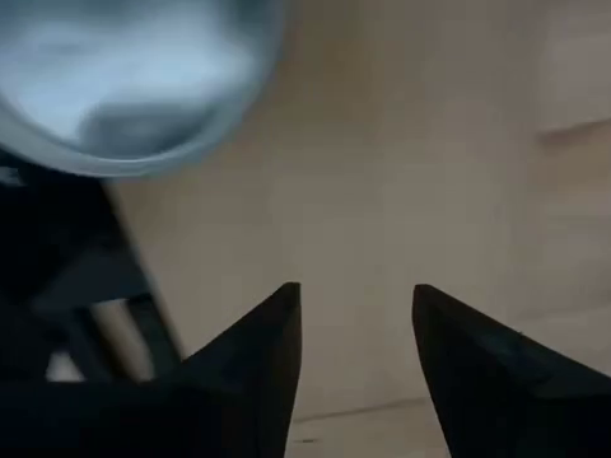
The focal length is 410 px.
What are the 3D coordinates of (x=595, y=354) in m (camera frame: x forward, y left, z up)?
(0.319, -0.235, -0.102)

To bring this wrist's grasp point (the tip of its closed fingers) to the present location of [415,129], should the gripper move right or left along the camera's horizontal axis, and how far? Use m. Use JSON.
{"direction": "right", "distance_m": 0.034}

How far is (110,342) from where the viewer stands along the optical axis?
0.284 metres

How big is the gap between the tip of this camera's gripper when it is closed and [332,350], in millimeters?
145

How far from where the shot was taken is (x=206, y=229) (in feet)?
0.669

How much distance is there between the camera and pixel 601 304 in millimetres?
295

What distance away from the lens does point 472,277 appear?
0.732ft

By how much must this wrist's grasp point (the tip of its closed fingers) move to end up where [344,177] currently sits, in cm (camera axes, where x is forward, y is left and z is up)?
(8.5, -0.3, 4.4)

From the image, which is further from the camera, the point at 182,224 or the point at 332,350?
the point at 332,350

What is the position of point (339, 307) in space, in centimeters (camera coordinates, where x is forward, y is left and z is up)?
(22.9, -1.9, -4.4)

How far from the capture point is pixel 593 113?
22.8cm

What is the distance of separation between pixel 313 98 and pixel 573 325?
0.272 m

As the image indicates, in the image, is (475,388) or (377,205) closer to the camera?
(475,388)

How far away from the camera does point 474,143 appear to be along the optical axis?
0.187 meters

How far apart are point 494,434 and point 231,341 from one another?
0.152 feet

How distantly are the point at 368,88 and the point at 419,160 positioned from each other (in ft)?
0.137

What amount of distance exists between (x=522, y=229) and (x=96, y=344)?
290mm

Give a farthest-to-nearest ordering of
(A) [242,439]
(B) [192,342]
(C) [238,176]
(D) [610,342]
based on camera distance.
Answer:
(D) [610,342] → (B) [192,342] → (C) [238,176] → (A) [242,439]

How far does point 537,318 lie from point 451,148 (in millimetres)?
187

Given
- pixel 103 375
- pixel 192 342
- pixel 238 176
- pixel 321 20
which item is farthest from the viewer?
pixel 103 375

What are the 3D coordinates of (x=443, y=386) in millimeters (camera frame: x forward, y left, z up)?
(84, -29, -33)

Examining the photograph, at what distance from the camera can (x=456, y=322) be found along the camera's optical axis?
79 mm

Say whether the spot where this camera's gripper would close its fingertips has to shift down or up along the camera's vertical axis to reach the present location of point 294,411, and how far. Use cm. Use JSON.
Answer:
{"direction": "down", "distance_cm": 9.9}

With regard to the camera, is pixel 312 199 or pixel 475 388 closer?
pixel 475 388

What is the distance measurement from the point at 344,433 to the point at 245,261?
222mm

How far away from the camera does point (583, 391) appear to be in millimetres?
50

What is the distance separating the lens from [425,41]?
0.546 ft
